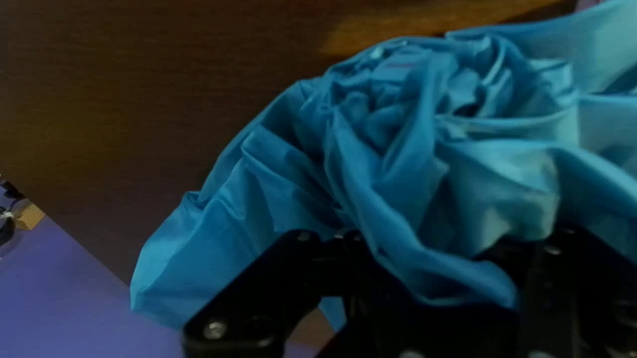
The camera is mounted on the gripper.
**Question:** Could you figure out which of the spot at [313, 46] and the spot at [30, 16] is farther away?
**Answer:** spot at [30, 16]

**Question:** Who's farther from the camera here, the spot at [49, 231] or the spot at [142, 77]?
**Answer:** spot at [49, 231]

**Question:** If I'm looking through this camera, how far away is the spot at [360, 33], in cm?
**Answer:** 13.1

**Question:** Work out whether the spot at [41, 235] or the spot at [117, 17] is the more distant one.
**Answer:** spot at [41, 235]

